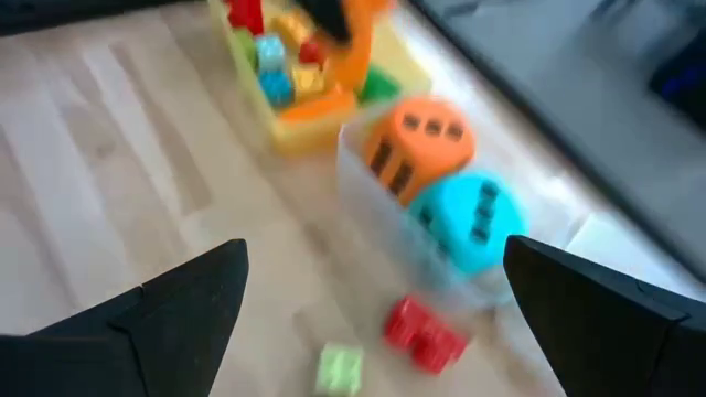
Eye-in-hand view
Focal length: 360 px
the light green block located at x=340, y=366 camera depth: 27.8 centimetres
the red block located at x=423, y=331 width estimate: 4.2 centimetres
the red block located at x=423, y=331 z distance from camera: 29.6 centimetres
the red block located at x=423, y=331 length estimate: 6.2 centimetres
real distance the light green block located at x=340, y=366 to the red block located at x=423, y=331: 7.3 centimetres
